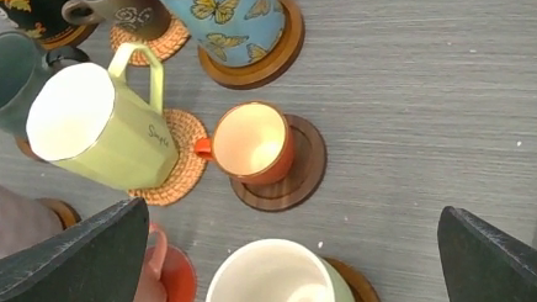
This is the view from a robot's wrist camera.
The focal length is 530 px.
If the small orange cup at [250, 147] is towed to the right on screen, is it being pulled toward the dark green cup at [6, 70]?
no
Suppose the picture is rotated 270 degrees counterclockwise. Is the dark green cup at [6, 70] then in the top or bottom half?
top
